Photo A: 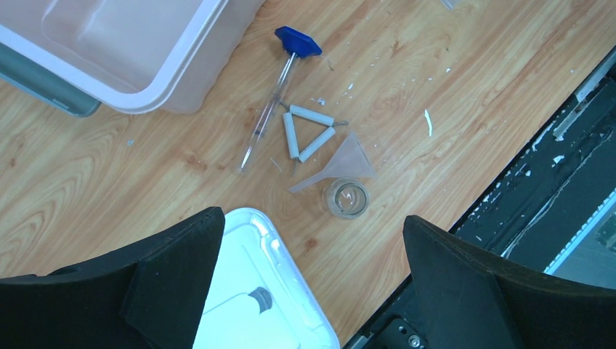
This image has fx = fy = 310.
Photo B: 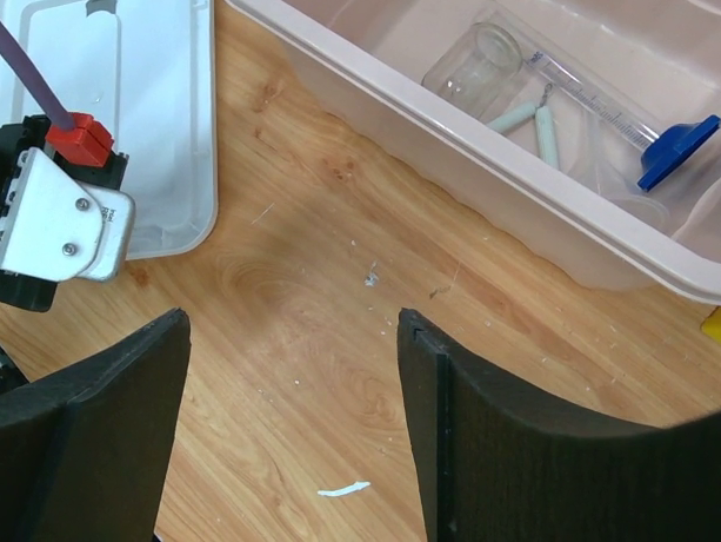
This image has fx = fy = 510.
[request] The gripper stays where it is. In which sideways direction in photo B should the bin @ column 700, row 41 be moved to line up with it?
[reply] left
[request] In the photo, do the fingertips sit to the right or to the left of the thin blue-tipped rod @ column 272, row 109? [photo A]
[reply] right
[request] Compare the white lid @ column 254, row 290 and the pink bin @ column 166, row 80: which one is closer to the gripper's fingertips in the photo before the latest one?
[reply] the pink bin
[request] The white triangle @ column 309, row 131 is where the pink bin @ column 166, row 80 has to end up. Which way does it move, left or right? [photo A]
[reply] right
